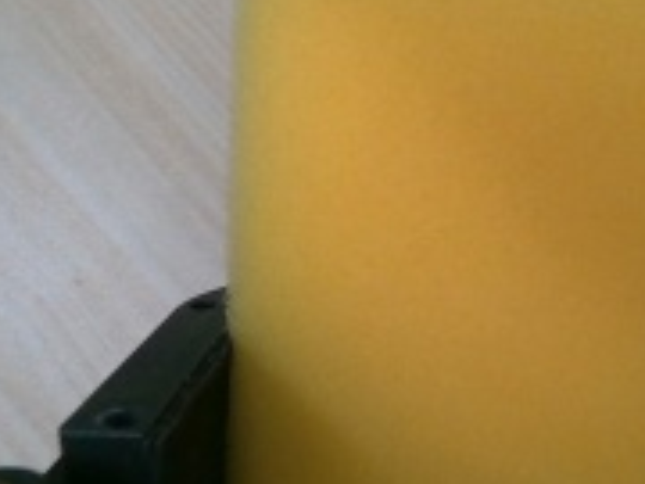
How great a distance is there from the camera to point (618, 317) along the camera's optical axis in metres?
0.072

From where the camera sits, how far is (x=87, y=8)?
0.652ft

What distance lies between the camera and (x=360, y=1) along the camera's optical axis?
0.254ft

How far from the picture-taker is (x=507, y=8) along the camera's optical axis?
0.246 ft

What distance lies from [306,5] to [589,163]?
3.2 centimetres

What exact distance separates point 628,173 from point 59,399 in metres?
0.147

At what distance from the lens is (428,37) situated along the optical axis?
0.250 feet

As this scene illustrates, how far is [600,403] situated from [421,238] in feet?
0.078

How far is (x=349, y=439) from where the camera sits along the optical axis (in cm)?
7.7

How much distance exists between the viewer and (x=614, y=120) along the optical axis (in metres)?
0.073

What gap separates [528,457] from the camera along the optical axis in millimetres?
73

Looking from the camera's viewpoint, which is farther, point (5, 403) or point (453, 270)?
point (5, 403)

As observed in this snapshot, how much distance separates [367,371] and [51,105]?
0.472 feet

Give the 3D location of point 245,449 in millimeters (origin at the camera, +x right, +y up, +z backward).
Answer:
(-7, -21, -82)

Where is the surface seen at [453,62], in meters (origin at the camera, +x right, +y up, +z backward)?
(0.013, 0.017, -0.076)

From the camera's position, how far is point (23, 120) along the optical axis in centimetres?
19.7

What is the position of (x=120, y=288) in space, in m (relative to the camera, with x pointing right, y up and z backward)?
(-0.044, -0.011, -0.184)

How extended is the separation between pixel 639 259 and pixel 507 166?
0.62 inches

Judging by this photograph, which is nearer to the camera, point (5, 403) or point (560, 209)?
point (560, 209)

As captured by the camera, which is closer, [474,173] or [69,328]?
[474,173]
